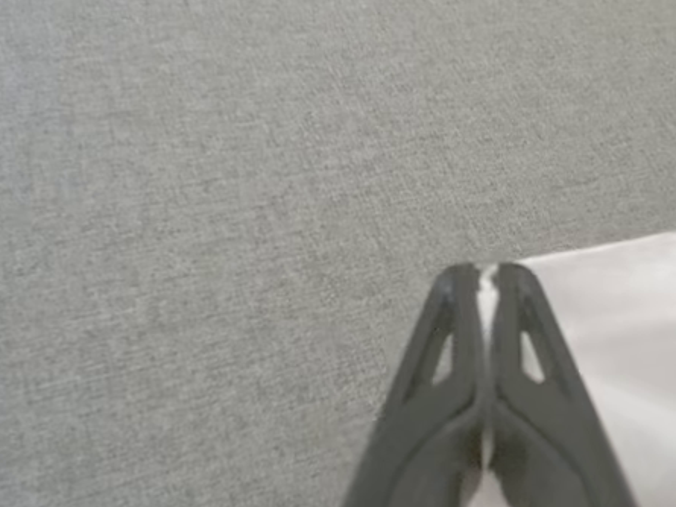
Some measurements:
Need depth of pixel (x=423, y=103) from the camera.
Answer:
0.238 m.
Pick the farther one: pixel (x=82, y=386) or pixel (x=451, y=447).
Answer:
Pixel (x=82, y=386).
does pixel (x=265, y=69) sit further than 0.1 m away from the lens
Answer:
Yes.
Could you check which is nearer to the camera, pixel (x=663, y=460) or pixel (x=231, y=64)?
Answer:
Pixel (x=663, y=460).
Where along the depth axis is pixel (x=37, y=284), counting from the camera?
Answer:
0.195 m.
